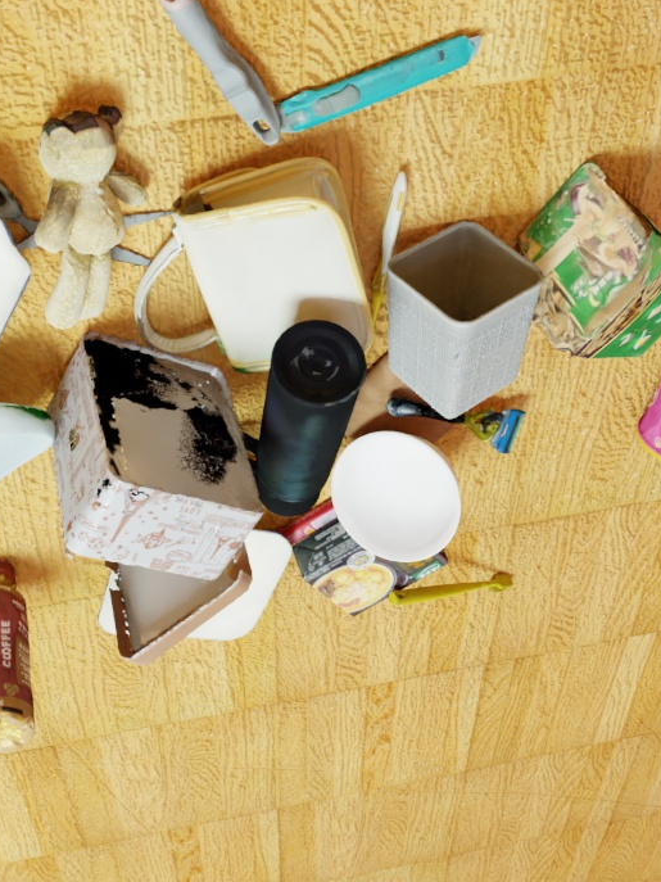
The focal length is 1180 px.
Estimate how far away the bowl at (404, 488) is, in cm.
102.8
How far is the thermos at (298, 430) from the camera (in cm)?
92.9
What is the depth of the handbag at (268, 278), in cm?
87.0
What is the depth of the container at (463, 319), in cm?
91.1
